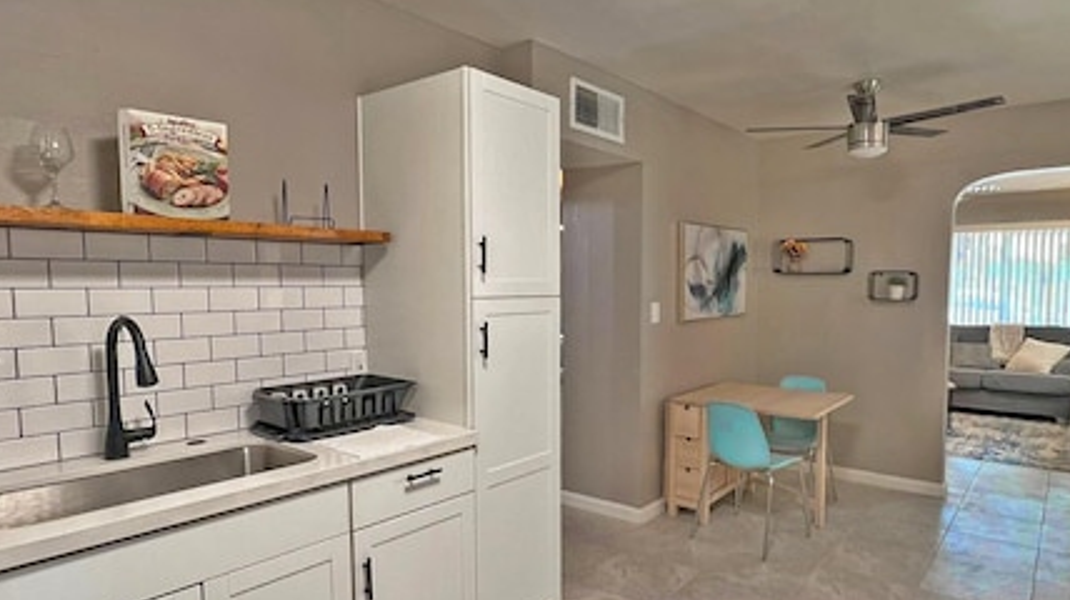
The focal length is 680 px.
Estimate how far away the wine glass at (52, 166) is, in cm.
164.6
